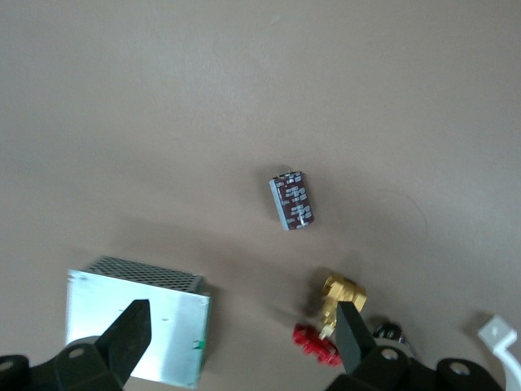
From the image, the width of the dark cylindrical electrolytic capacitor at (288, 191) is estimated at 3 centimetres.
